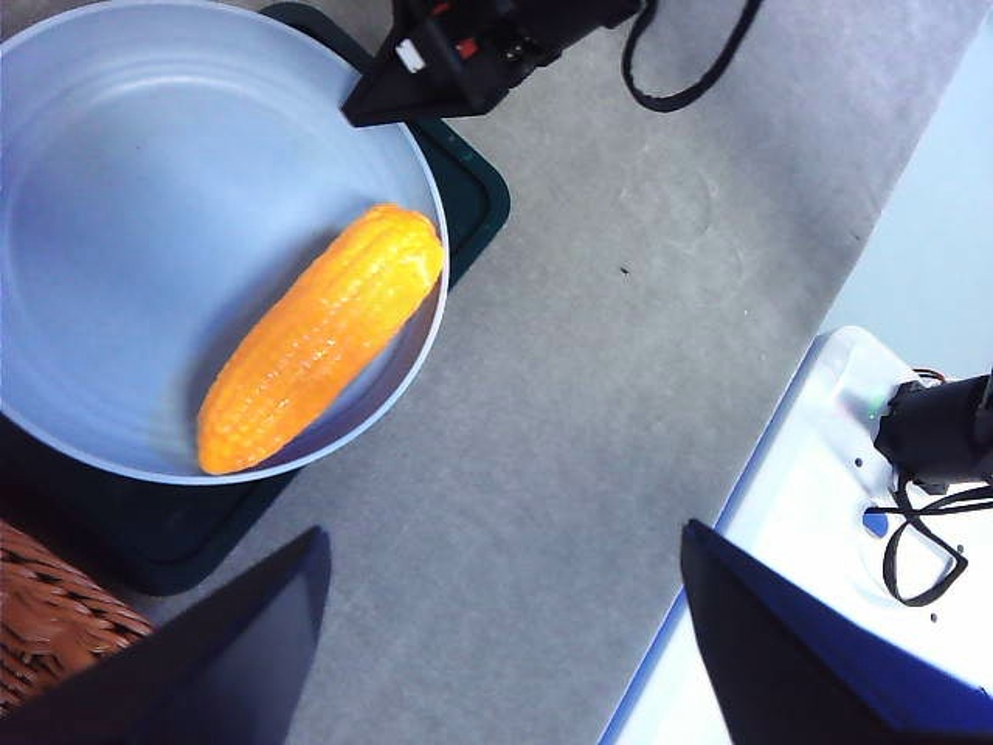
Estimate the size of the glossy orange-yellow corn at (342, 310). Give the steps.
True size ~ 14.3 cm
Opposite edges: (200, 461), (427, 221)
Size in pixels = sqrt((427 - 200)**2 + (461 - 221)**2) = 330 px
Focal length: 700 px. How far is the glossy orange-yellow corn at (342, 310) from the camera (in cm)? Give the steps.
Depth = focal length * true size / size in pixels = 700 * 14.3 / 330 = 30.3 cm
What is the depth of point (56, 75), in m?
0.298
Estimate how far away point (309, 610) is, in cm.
11.0
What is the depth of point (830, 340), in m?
0.460
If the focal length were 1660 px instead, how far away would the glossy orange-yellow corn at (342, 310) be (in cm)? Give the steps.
Depth = focal length * true size / size in pixels = 1660 * 14.3 / 330 = 71.9 cm
